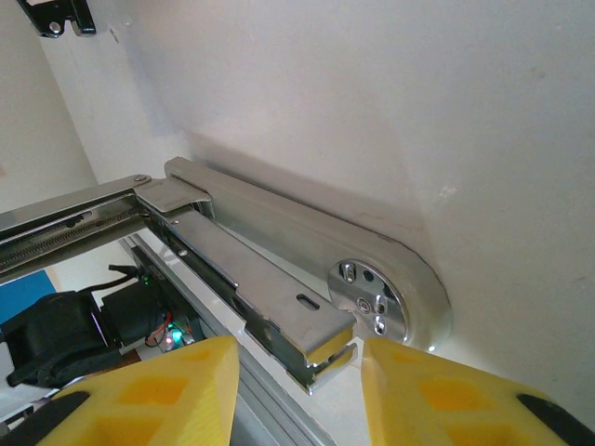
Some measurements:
point [30, 350] observed depth:
0.344 meters
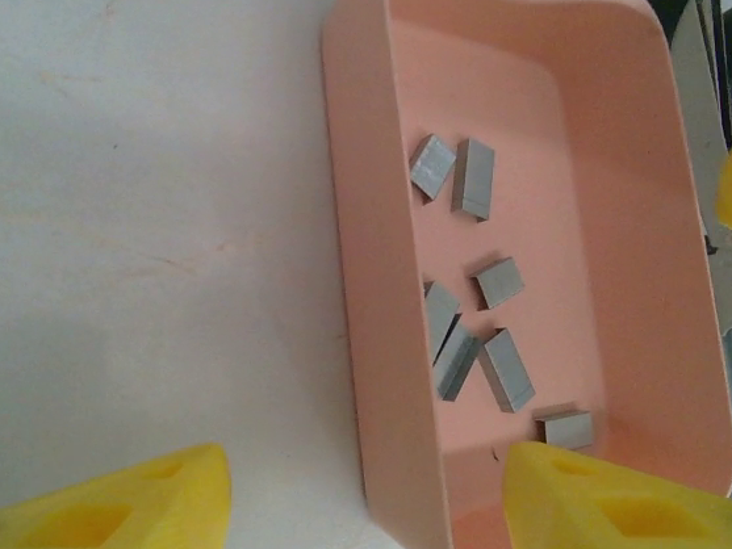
point [489, 112] observed depth:
0.195 meters
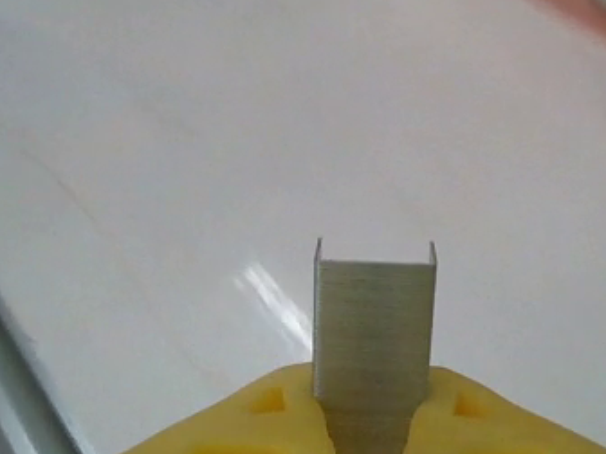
point [511, 334] observed depth:
0.210 meters
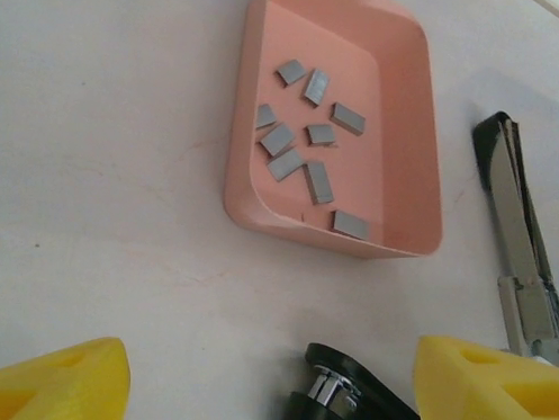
point [60, 208] observed depth:
0.195 meters
